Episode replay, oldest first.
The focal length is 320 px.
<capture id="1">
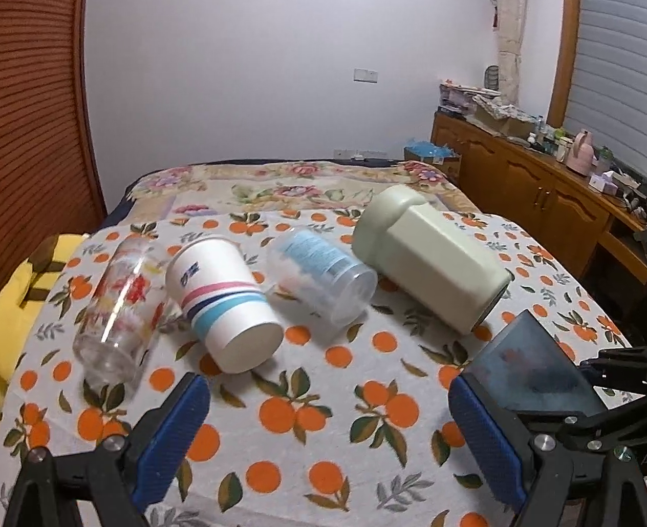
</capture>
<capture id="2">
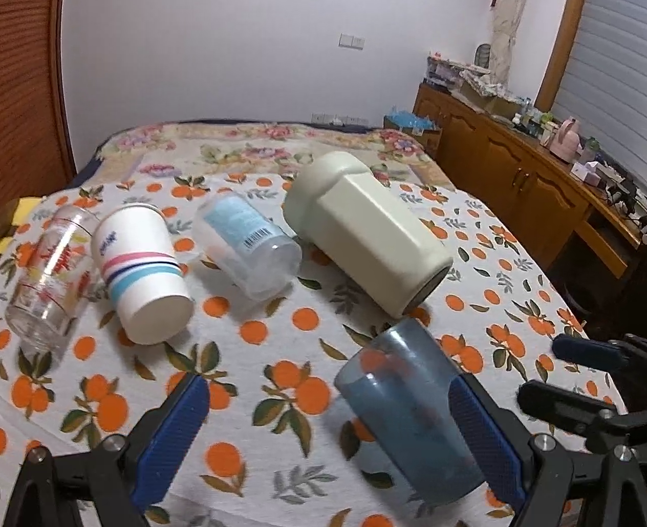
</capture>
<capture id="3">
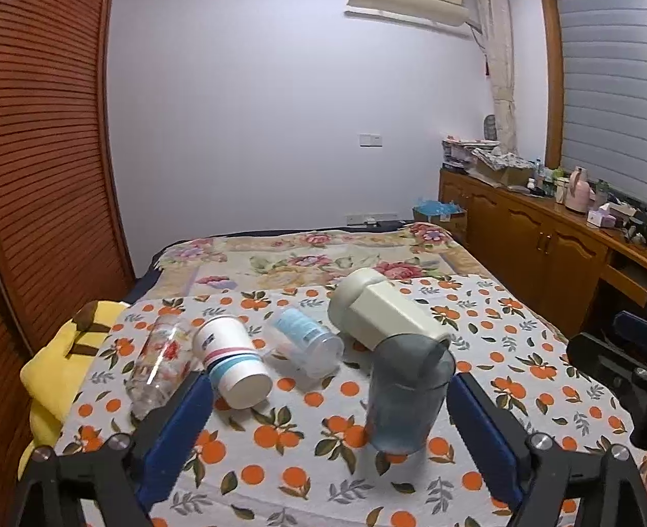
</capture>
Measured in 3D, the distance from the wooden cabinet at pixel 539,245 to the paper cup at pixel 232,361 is 164.9 centimeters.
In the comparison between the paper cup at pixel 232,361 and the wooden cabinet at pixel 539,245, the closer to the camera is the paper cup.
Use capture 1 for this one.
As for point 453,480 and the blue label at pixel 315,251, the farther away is the blue label at pixel 315,251.
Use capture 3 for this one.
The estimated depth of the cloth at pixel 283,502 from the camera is 19.8 centimeters.
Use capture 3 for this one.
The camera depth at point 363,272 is 37.7 centimeters.
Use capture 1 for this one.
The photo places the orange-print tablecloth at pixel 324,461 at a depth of 16.2 centimeters.
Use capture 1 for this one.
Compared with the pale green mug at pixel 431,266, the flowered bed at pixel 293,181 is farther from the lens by 97.0 centimeters.
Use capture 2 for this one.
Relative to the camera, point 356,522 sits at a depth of 13.3 centimeters.
